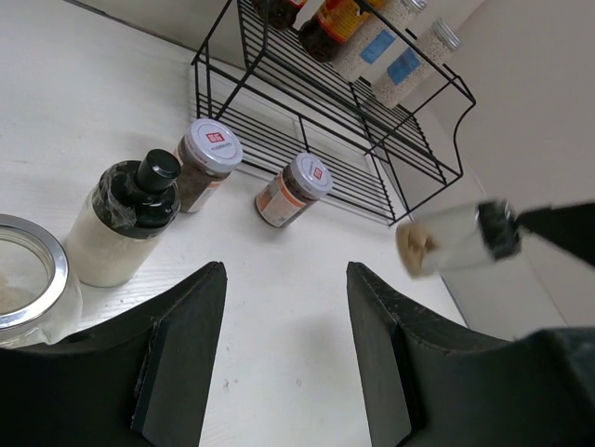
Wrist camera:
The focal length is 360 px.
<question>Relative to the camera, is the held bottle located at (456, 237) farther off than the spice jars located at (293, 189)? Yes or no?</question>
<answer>No</answer>
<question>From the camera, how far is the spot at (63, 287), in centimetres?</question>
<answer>Close to 20.3 centimetres.</answer>
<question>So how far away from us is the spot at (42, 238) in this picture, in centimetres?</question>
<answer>Somewhere near 20.7 centimetres.</answer>
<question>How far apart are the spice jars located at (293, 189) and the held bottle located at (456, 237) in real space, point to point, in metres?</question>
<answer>Around 0.196 metres.</answer>
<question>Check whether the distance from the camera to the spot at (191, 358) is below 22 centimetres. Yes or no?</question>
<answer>Yes</answer>
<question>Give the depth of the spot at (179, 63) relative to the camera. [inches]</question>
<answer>I'd say 22.0 inches.</answer>
